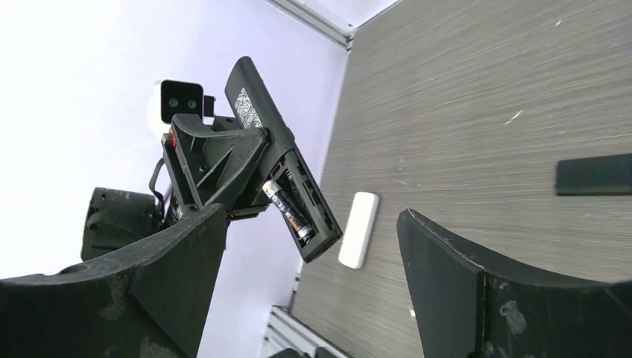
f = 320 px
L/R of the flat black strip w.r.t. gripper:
right
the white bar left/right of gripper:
right
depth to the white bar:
22.4 inches
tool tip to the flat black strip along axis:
4.8 inches
